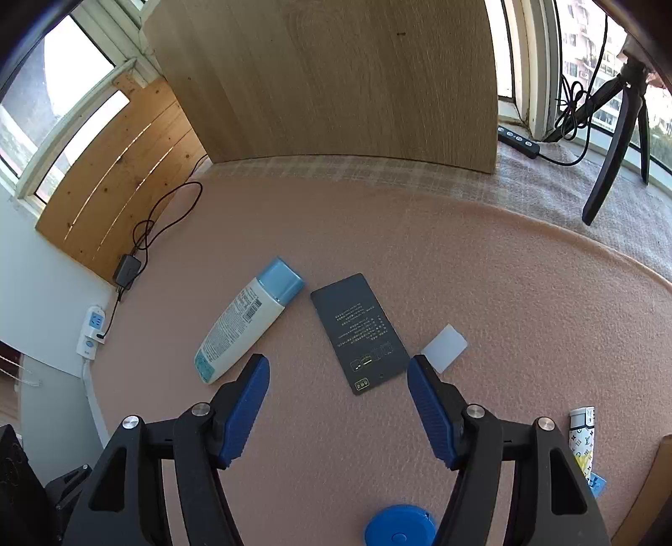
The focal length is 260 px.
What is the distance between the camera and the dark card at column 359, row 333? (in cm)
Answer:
Somewhere near 20.3 centimetres.
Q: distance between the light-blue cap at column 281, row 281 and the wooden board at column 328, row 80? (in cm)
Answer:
Roughly 23.5 centimetres in a straight line.
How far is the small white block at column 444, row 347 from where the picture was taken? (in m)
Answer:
That's 0.163 metres.
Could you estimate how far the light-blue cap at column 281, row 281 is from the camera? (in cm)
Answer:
The depth is 22.2 centimetres.
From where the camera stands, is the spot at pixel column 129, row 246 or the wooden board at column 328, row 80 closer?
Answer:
The closer one is the wooden board at column 328, row 80.
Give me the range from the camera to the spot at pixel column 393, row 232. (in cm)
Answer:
About 23.1 centimetres from the camera.
